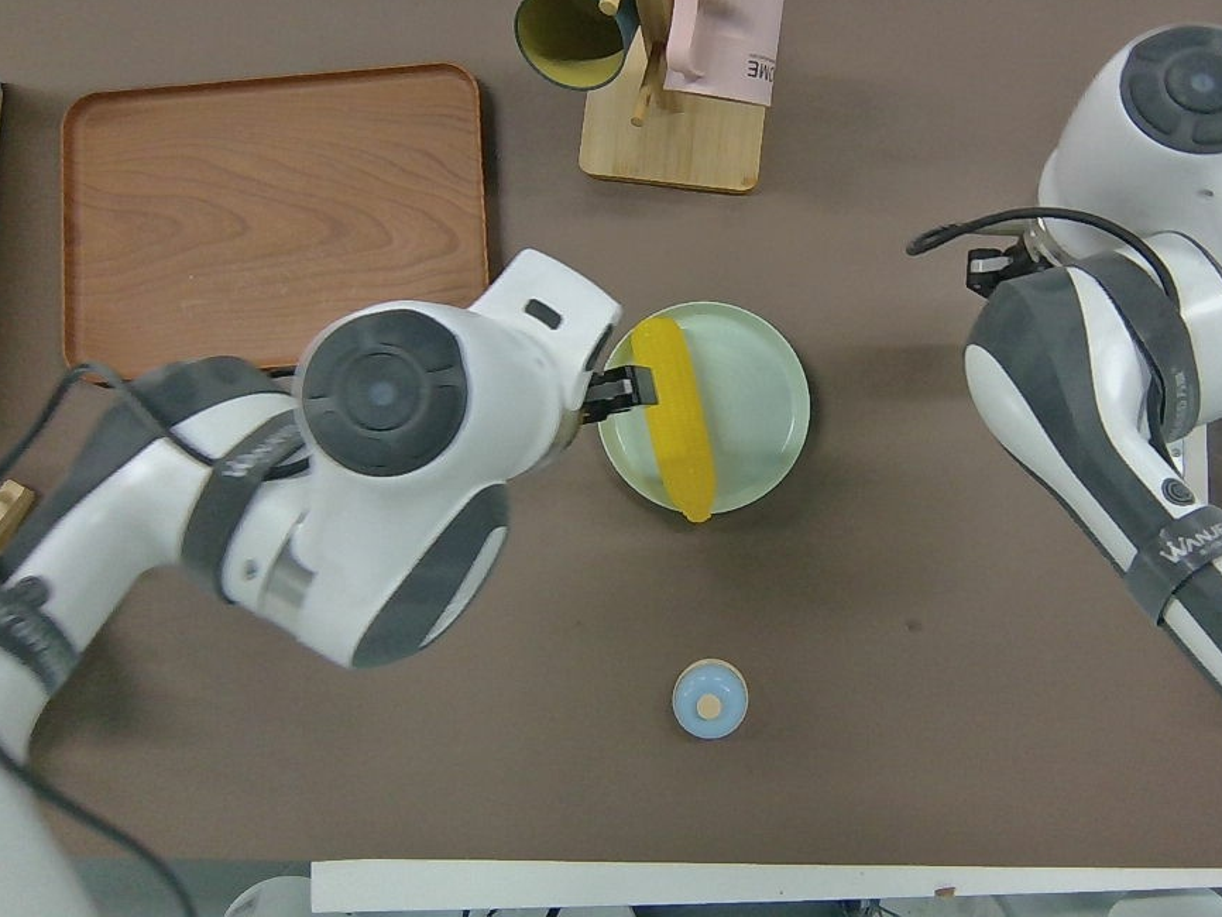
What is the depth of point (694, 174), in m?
0.863
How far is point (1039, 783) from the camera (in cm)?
82.2
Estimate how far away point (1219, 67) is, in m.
0.427
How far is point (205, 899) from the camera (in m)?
1.585
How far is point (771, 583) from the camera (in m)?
0.838
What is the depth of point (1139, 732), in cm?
83.1
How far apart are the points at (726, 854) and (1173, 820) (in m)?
0.380
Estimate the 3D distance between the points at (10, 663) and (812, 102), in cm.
72.1
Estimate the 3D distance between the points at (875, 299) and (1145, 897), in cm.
61.0
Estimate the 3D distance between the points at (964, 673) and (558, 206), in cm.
54.8
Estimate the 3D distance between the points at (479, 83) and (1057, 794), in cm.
80.4
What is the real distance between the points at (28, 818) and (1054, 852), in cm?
73.7
